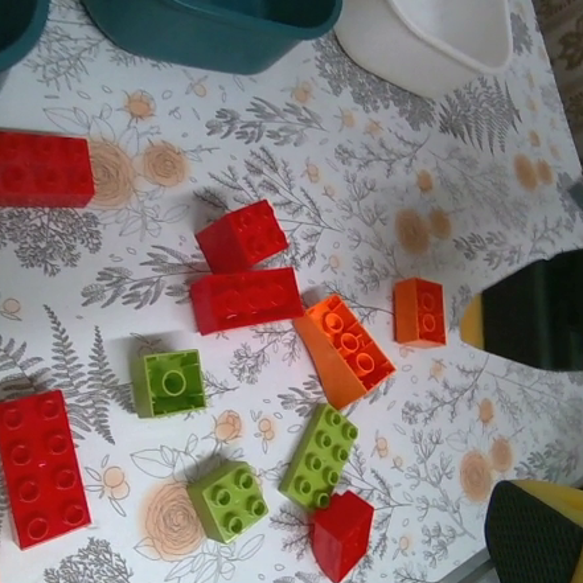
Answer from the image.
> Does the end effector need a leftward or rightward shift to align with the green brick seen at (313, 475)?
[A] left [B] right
[B] right
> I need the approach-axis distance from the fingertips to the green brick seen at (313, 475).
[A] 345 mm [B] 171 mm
[B] 171 mm
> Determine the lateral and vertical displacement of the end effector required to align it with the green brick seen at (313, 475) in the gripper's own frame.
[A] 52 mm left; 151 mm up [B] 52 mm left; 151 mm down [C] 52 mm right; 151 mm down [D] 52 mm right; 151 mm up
[C] 52 mm right; 151 mm down
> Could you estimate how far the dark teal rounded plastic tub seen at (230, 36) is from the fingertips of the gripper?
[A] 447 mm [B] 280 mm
[B] 280 mm
